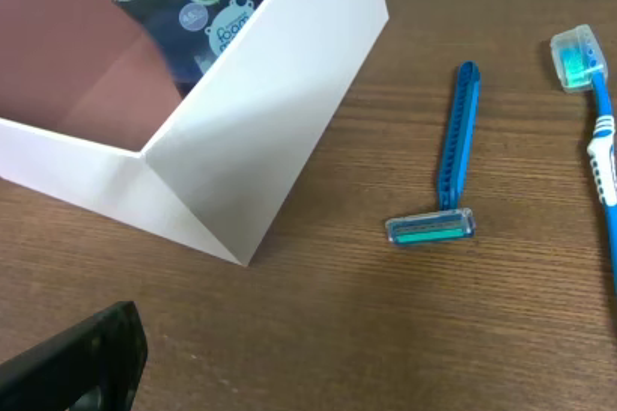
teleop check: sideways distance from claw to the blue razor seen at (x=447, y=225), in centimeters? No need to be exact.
Right 3 centimeters

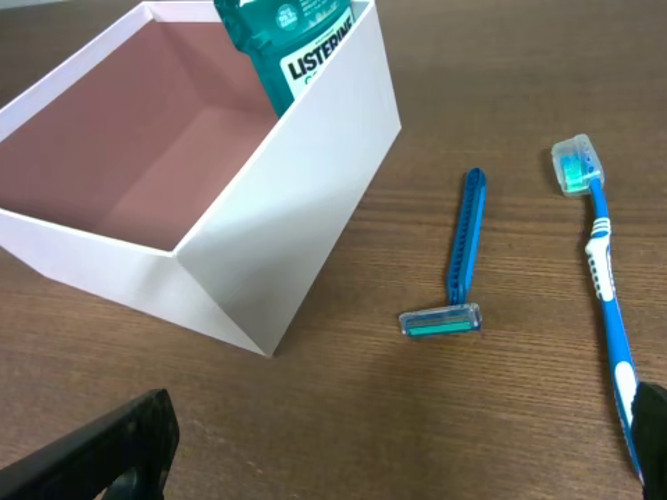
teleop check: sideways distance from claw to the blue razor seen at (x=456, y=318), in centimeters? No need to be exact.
Right 3 centimeters

